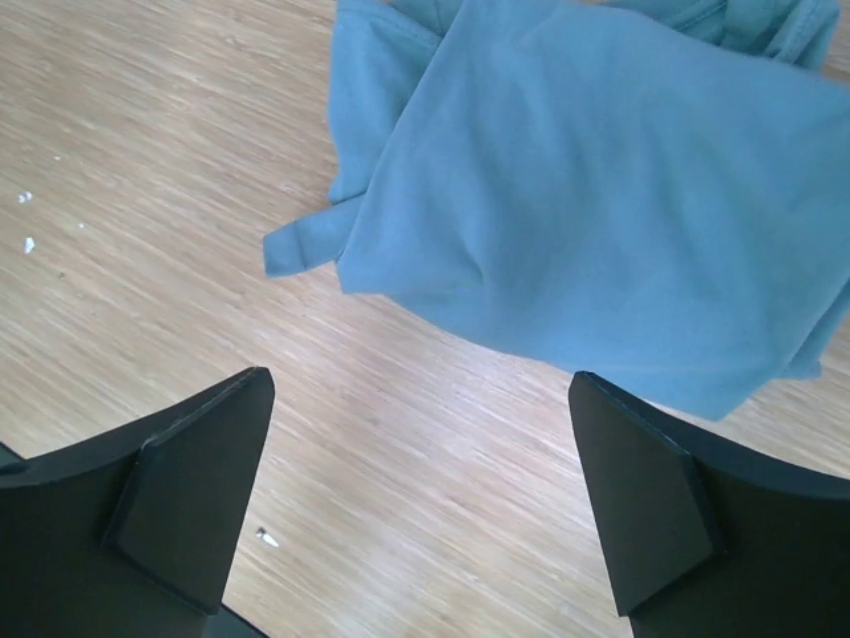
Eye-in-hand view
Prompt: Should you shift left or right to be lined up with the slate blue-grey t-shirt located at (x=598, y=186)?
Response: From what I can see, right.

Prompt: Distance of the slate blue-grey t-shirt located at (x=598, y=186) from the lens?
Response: Around 27.4 centimeters.

